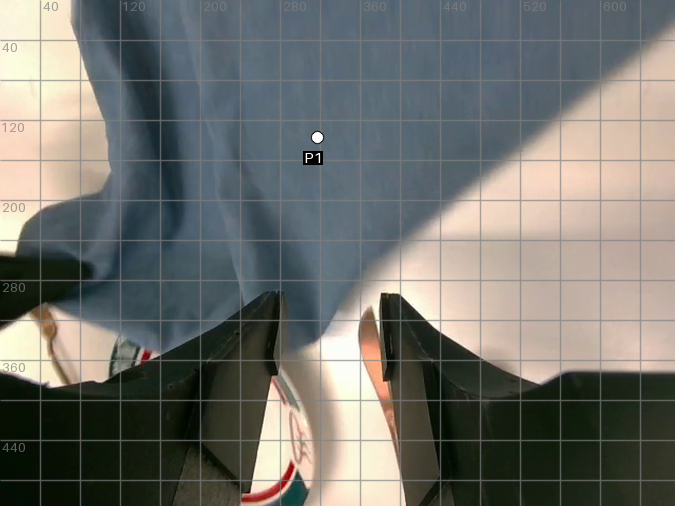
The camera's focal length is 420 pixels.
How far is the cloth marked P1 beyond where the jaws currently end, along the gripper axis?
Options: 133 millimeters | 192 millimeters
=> 133 millimeters
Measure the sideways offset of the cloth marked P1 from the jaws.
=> left by 13 millimeters
